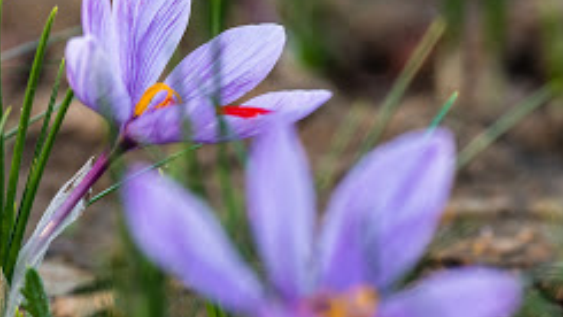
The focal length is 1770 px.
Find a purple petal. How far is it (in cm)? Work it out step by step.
Position in the image: (217, 122)
Edges: (127, 134), (332, 95)
Apparent size = sqrt((332 - 127)**2 + (134 - 95)**2) = 209 px
Physical size ~ 3.8 cm
Distance = focal length * physical size / apparent size = 1770 * 3.8 / 209 = 32.2 cm
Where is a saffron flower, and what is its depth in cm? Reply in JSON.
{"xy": [139, 83], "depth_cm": 33.1}
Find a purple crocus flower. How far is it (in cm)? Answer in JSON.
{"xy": [336, 265], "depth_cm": 27.9}
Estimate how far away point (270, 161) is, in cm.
27.8
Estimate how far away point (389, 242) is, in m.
0.283
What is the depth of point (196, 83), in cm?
33.8
